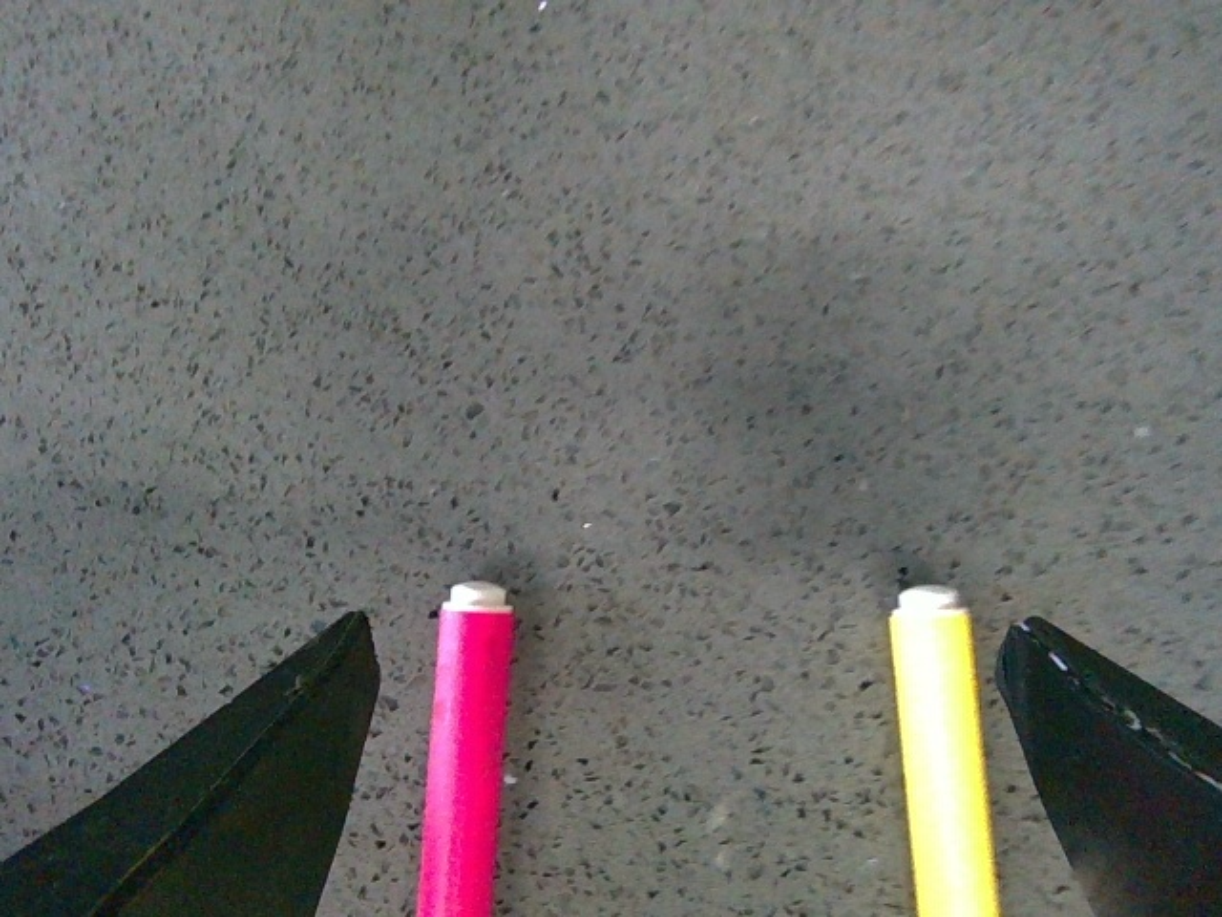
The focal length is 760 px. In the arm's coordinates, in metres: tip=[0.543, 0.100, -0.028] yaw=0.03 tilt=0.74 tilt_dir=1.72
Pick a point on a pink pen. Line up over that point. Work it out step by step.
Pink pen: pixel (478, 616)
Spot straight below the gripper: (675, 634)
Error right in the picture ≈ -0.040 m
Error up in the picture ≈ 0.003 m
Picture right, in the arm's axes = (cos(yaw), sin(yaw)) = (cos(0.03), sin(0.03)) = (1.000, 0.030)
Picture up, in the arm's axes = (-sin(yaw), cos(yaw)) = (-0.030, 1.000)
Move = error right × picture right + error up × picture up = -0.040 × (1.000, 0.030) + 0.003 × (-0.030, 1.000) = (-0.040, 0.002) m
New position = tip + move = (0.543, 0.100) + (-0.040, 0.002) = (0.503, 0.102) m
Length of the move = √((-0.040)² + 0.002²) = 0.040 m
Lined up before the move (within 0.02 m)? 0.040 ≥ 0.02, so no
